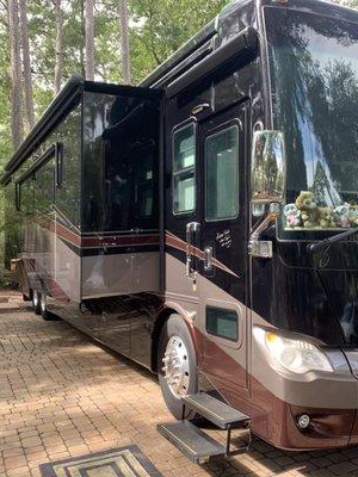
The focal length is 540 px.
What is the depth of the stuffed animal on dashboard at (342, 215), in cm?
325.0
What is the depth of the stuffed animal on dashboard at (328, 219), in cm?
320.5
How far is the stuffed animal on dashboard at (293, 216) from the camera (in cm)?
314.3
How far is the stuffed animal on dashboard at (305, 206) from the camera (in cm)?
317.0
